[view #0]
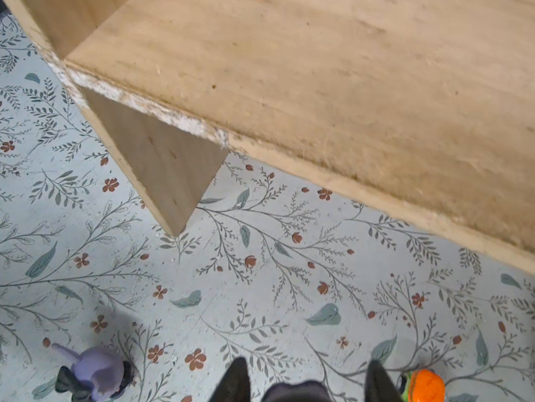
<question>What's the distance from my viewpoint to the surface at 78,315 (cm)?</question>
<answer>About 32.9 cm</answer>
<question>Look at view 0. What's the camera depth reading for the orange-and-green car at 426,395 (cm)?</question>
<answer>About 25.6 cm</answer>
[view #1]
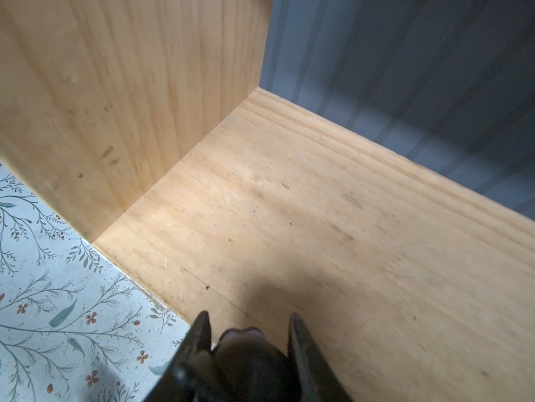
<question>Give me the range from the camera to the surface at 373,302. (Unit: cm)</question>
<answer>About 13.7 cm</answer>
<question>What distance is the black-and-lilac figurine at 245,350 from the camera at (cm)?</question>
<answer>About 7.3 cm</answer>
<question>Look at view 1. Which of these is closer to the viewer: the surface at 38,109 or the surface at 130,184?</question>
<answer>The surface at 38,109</answer>
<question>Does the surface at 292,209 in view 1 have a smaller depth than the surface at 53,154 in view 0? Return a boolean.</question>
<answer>True</answer>
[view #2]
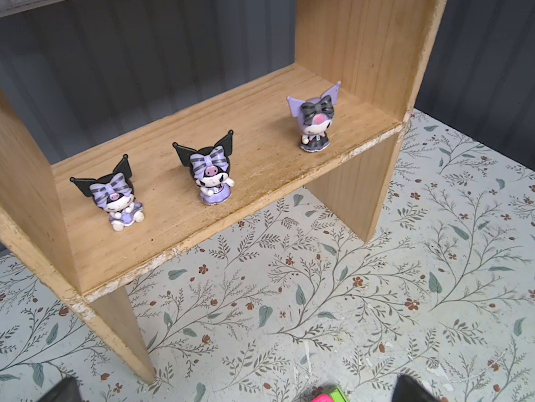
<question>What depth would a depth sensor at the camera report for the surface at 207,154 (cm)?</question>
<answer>About 26.9 cm</answer>
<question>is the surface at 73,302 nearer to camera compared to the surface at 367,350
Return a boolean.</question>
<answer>True</answer>
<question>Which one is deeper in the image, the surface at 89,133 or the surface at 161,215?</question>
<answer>The surface at 89,133</answer>
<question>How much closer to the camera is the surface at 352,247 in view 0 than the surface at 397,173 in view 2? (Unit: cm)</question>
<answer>29.0 cm</answer>
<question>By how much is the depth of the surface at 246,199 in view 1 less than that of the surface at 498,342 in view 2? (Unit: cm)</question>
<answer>27.0 cm</answer>
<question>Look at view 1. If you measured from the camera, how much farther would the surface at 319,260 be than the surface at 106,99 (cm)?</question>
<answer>About 5.2 cm</answer>
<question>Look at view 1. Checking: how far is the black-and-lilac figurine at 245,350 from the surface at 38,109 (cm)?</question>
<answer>About 10.5 cm</answer>
